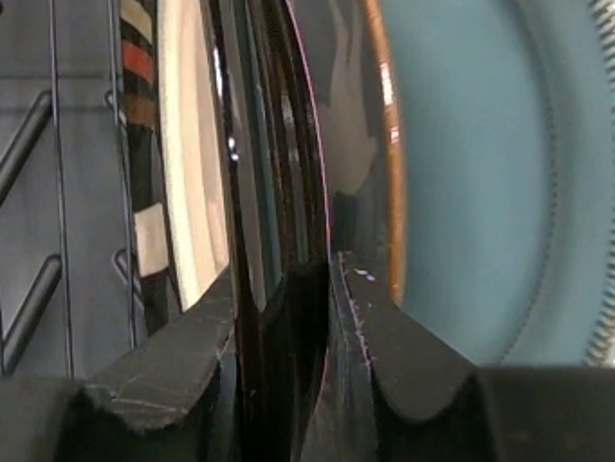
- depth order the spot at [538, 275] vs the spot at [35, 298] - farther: The spot at [35, 298]
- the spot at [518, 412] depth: 3.3 cm
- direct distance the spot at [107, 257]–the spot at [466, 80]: 19.7 cm
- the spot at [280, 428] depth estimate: 11.7 cm
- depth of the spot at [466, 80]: 20.9 cm
